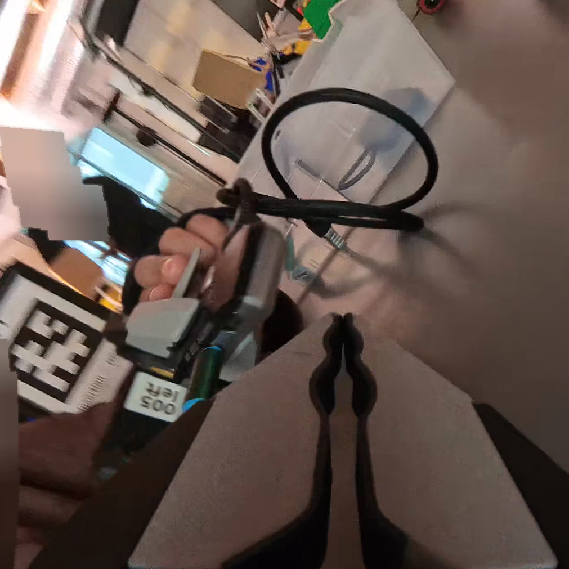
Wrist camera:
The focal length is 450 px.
**Question:** Which one's nearer, the spot at pixel <409, 438> or the spot at pixel <133, 406>?
(A) the spot at pixel <133, 406>
(B) the spot at pixel <409, 438>
**Answer:** (B)

**Question:** I'd like the distance from the camera to the spot at pixel <190, 219>.
(A) 31.5cm
(B) 90.5cm
(C) 53.4cm
**Answer:** (A)

**Question:** How much distance lies between the spot at pixel <555, 550> and the spot at pixel <366, 453>, point to point?
(A) 5.6cm
(B) 3.4cm
**Answer:** (B)

**Question:** Between the spot at pixel <124, 422> and the spot at pixel <409, 438>, what's the distance?
(A) 27.4cm
(B) 12.7cm
**Answer:** (A)

**Question:** 3cm: is the spot at pixel <366, 453> farther than that from the camera?
(A) Yes
(B) No
**Answer:** (A)

**Question:** What's the depth of the spot at pixel <555, 550> in this frame?
(A) 5.6cm
(B) 3.1cm
**Answer:** (A)

**Question:** Camera-to-spot at pixel <112, 332> range?
(A) 38.1cm
(B) 26.6cm
**Answer:** (B)

